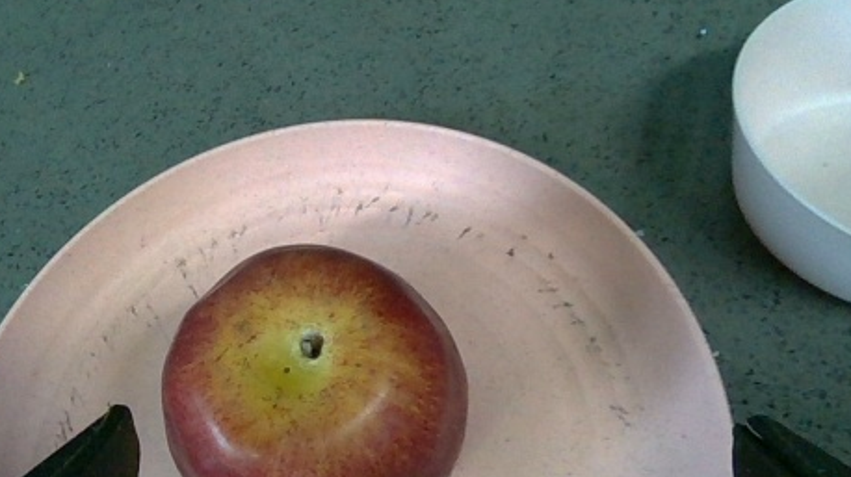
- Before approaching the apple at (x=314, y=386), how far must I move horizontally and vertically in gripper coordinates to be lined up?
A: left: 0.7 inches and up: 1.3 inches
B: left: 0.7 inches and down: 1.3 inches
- B
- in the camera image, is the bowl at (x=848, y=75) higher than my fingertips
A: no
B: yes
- B
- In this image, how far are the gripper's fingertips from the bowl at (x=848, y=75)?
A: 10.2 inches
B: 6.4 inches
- A
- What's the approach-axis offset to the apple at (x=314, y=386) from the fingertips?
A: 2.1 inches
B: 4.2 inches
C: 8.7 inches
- A
